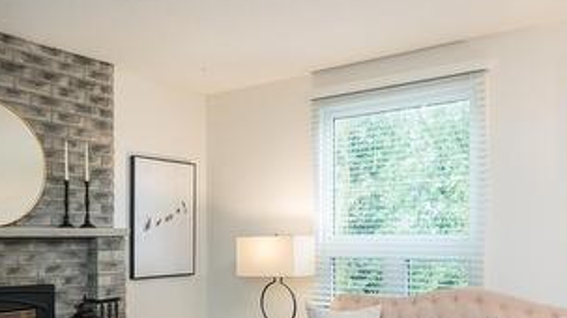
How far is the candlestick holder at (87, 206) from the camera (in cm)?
383.6
